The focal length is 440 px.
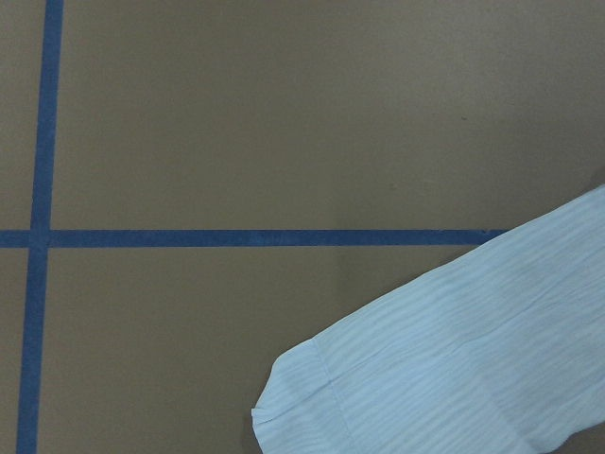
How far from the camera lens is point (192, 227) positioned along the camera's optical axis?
10.09 inches

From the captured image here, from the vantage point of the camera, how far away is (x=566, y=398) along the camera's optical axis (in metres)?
0.272

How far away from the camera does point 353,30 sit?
29.1 cm

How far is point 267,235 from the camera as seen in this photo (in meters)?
0.262

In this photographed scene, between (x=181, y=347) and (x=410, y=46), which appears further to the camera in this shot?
(x=410, y=46)

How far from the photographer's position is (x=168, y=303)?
0.248 metres

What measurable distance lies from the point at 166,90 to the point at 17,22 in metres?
0.096

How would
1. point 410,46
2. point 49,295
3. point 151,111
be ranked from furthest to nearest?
point 410,46
point 151,111
point 49,295

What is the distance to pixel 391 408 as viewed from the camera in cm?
25.5

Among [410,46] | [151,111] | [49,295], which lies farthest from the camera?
[410,46]

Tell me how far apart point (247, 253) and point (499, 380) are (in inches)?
6.75

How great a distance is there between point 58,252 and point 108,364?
68mm

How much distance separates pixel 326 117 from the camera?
27.9 centimetres

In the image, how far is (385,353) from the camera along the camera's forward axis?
0.260 metres

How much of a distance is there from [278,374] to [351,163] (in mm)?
134

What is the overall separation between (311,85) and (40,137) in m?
0.163

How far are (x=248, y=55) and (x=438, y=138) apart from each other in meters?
0.134

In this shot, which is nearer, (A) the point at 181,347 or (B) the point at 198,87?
(A) the point at 181,347

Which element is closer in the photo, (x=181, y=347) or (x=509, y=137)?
(x=181, y=347)

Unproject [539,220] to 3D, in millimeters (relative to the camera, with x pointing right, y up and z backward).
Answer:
(156, 6, -290)

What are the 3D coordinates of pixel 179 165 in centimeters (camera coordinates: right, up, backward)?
(-7.3, 3.8, -26.0)

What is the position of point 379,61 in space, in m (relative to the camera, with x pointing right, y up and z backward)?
(0.051, 0.111, -0.291)

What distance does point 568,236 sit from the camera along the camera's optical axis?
0.290 m
